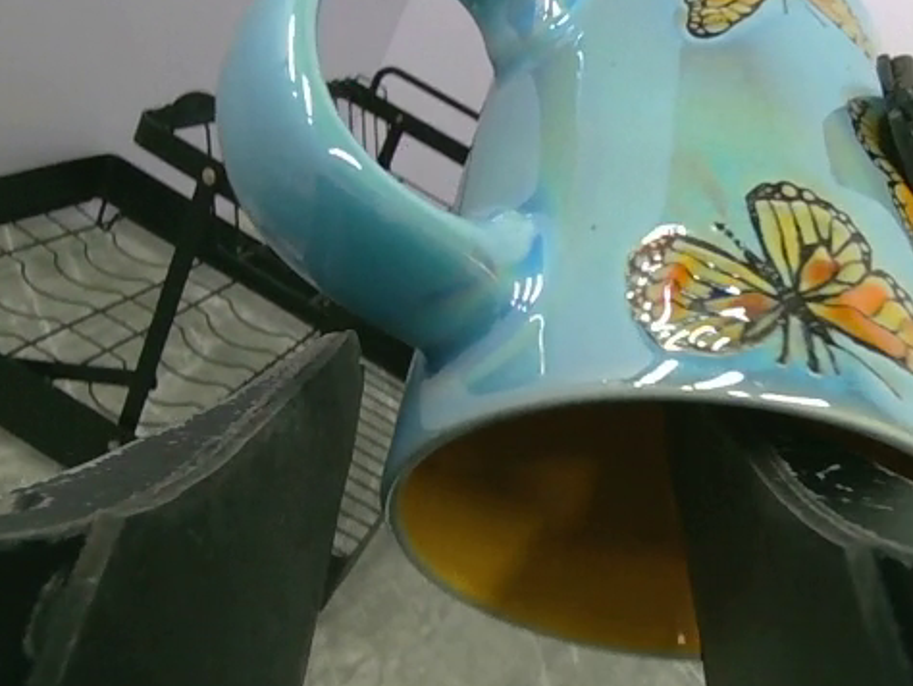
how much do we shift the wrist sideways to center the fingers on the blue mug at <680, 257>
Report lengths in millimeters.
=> right: 23 mm
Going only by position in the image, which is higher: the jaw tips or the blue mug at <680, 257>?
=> the blue mug at <680, 257>
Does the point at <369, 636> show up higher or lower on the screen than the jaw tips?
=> lower
